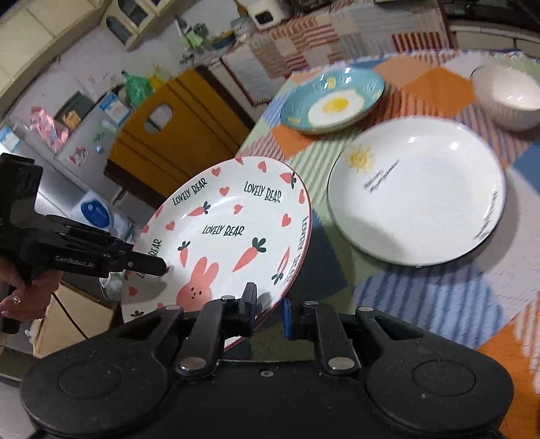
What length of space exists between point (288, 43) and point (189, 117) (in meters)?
0.940

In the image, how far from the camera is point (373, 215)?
256 mm

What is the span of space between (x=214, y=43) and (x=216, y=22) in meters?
0.246

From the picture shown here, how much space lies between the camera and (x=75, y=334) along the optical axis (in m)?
0.881

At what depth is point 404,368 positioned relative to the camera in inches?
1.99

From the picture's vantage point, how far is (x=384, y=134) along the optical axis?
0.278 m

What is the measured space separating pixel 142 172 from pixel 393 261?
57.2 cm

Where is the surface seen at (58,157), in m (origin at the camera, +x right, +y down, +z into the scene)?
(-1.010, -0.385, 0.876)

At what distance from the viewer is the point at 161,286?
21.4cm

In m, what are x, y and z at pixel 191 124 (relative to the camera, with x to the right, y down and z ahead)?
(-0.202, -0.305, 0.622)

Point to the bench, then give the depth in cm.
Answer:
(422, 304), 19.0 cm

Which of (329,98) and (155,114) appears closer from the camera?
(329,98)

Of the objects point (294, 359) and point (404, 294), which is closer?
point (404, 294)

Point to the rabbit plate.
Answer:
[229, 232]

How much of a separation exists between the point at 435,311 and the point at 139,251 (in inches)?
11.34

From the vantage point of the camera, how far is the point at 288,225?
0.177 meters

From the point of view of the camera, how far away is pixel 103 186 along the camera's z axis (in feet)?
3.588

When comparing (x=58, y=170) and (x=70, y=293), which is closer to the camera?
(x=70, y=293)

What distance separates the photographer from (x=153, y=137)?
57.0 centimetres
